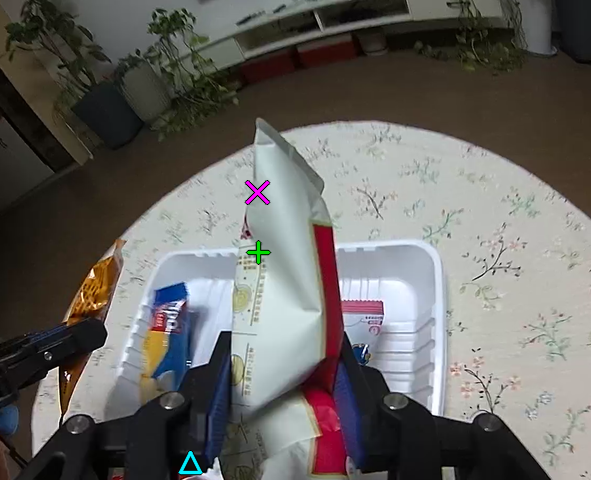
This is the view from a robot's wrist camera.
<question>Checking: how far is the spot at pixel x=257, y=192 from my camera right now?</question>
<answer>Around 0.10 meters</answer>
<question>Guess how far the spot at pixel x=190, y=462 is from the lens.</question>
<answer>Around 0.06 meters</answer>
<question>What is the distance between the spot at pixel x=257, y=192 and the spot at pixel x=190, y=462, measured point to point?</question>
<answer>Around 0.08 meters</answer>
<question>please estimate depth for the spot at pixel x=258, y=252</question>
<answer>Around 0.10 meters</answer>
